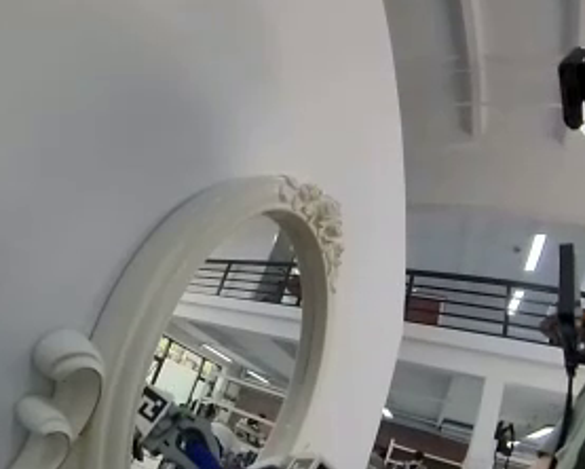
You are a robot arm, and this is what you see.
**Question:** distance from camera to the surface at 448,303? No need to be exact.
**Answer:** 156 inches.

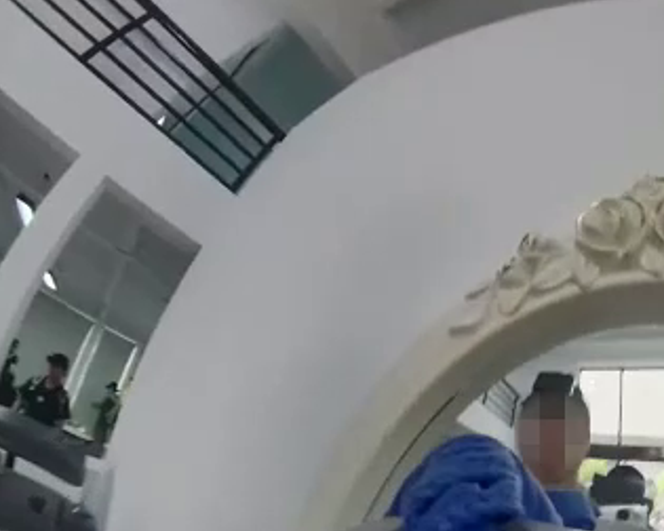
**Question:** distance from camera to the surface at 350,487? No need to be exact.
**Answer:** 8 inches.

